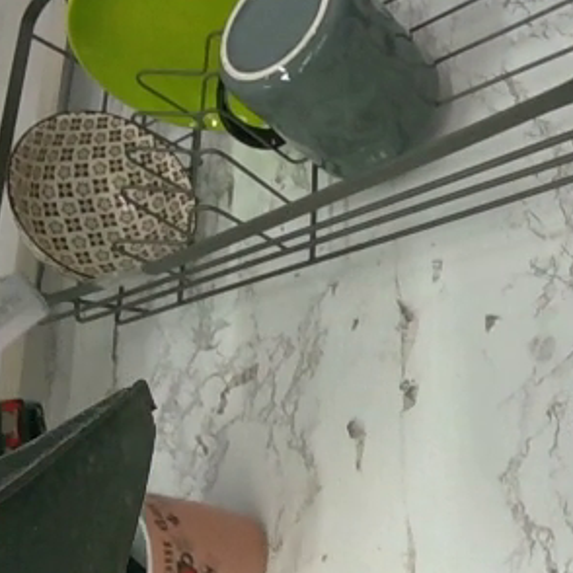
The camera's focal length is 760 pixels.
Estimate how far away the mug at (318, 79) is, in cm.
38.2
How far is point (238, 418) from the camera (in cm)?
46.0
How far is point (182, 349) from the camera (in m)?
0.508
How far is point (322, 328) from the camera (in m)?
0.444
